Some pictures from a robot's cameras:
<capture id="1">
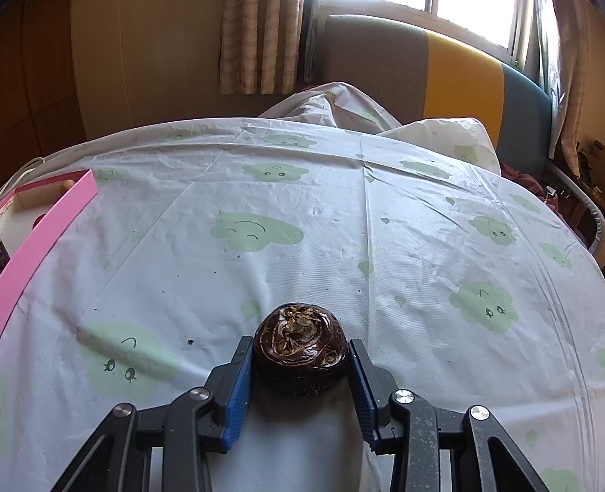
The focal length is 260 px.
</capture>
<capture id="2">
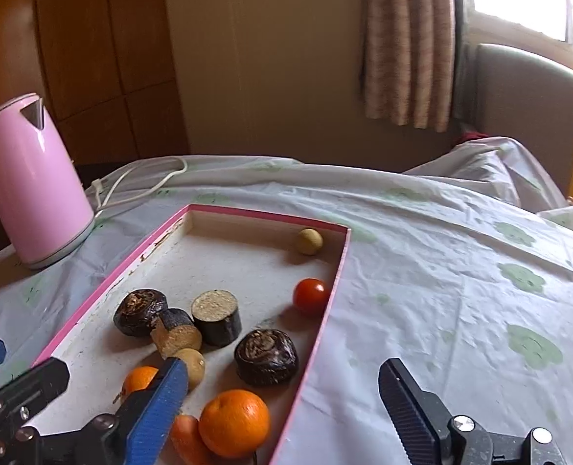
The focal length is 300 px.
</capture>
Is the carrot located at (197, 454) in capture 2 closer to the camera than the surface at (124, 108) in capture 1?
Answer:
yes
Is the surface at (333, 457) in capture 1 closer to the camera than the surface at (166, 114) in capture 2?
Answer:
yes
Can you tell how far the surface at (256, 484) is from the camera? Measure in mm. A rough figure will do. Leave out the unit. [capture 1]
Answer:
69
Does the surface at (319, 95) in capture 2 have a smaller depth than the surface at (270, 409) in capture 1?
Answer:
no
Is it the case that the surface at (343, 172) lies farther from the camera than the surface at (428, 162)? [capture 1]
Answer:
no
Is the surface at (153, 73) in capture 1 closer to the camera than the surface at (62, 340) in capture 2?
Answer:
no
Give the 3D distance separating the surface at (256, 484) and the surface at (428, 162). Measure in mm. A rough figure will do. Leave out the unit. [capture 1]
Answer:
387
